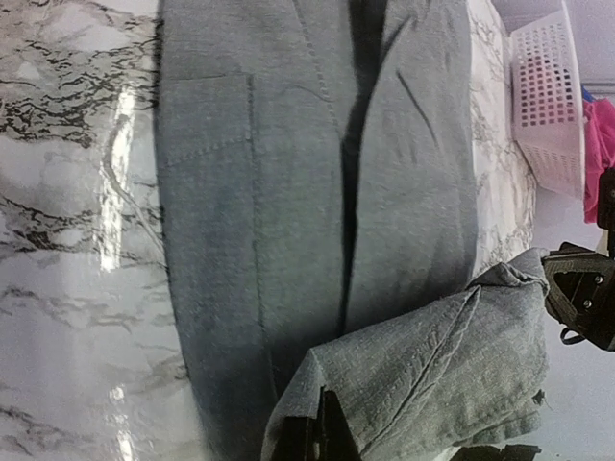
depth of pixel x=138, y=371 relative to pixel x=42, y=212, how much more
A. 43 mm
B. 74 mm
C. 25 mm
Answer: C. 25 mm
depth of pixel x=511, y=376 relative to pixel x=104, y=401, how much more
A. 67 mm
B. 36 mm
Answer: B. 36 mm
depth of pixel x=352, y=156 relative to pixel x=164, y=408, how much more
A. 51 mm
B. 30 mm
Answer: A. 51 mm
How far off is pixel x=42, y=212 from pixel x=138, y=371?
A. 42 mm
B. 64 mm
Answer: B. 64 mm
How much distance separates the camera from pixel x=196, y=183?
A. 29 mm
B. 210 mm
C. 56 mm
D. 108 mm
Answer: D. 108 mm
